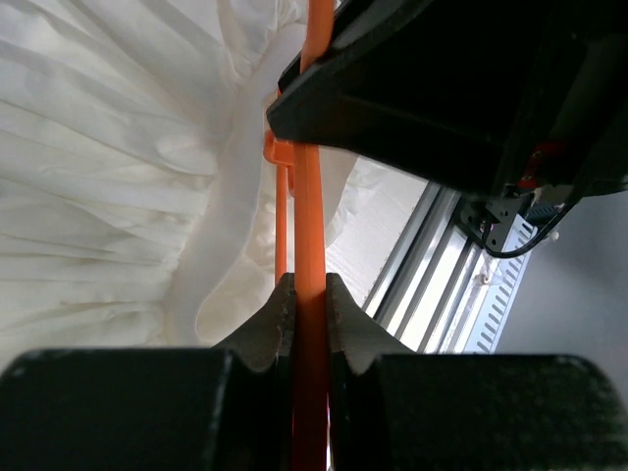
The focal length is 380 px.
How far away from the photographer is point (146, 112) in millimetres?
277

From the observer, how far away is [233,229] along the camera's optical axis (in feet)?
0.917

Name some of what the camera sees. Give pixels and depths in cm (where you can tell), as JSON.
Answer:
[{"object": "orange hanger", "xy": [307, 211]}, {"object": "white ruffled garment", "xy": [118, 177], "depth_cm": 26.1}]

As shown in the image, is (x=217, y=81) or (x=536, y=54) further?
(x=217, y=81)

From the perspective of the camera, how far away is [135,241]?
0.844ft

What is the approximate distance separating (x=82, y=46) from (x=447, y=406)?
324 mm

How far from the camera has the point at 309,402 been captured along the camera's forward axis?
0.099 meters

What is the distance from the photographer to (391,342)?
0.272ft

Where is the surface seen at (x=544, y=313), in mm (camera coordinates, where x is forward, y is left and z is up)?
(438, -265, -95)

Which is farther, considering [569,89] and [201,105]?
[201,105]

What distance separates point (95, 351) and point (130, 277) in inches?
9.73

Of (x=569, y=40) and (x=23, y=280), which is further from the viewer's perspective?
(x=23, y=280)

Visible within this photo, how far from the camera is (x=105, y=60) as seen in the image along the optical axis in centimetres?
27.0

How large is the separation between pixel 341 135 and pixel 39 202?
0.214m

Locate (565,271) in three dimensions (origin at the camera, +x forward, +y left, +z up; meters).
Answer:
(0.466, -0.309, -0.048)

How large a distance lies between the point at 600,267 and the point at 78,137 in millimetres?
602

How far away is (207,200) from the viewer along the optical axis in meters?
0.285

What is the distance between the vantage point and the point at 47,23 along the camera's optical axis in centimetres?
25.1
